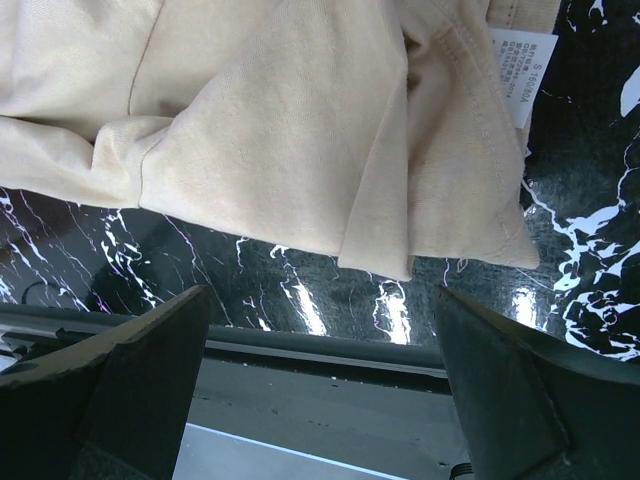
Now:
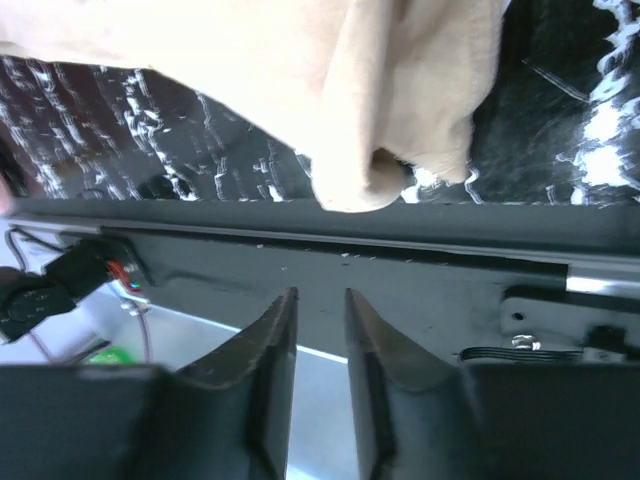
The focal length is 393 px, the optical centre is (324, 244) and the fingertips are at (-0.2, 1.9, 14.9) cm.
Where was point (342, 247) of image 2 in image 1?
[331, 370]
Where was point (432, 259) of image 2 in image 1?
[419, 386]
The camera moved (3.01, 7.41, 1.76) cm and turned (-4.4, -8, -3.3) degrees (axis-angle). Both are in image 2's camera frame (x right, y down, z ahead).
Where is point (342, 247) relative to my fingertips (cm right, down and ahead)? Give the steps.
Match in image 1: (331, 370)
Lens distortion: small
With the camera's turn undone = (331, 370) rotated by (4.4, 8, 3.3) degrees = (379, 340)
Disparity in y = 340 - 247 = 93 px
Pixels from centre = 340 - 244 = 96 px
Depth = (focal length * move down - pixels from centre * move ahead) / disparity = (393 * 7.41 - 96 * 1.76) / 93 = (2912.13 - 168.96) / 93 = 2743.17 / 93 = 29.5 cm
Right of the camera = (x - centre x) * depth / focal length = (342 - 324) * 29.5 / 393 = 1.4 cm
Down from the camera = (y - centre y) * depth / focal length = (247 - 244) * 29.5 / 393 = 0.2 cm
From the fingertips = (right, down, depth) - fingertips = (1.4, 0.2, 29.5) - (-0.2, 1.9, 14.9) = (1.6, -1.7, 14.6) cm
If I closed now, would that point be between the fingertips? no
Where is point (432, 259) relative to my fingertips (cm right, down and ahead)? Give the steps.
Match in image 1: (419, 386)
Lens distortion: small
With the camera's turn undone = (419, 386) rotated by (4.4, 8, 3.3) degrees = (468, 365)
Disparity in y = 365 - 259 = 106 px
Pixels from centre = 365 - 244 = 121 px
Depth = (focal length * move down - pixels from centre * move ahead) / disparity = (393 * 7.41 - 121 * 1.76) / 106 = (2912.13 - 212.96) / 106 = 2699.17 / 106 = 25.5 cm
Right of the camera = (x - centre x) * depth / focal length = (432 - 324) * 25.5 / 393 = 7.0 cm
Down from the camera = (y - centre y) * depth / focal length = (259 - 244) * 25.5 / 393 = 1.0 cm
From the fingertips = (right, down, depth) - fingertips = (7.0, 1.0, 25.5) - (-0.2, 1.9, 14.9) = (7.2, -0.9, 10.6) cm
If I closed now, would that point be between the fingertips? no
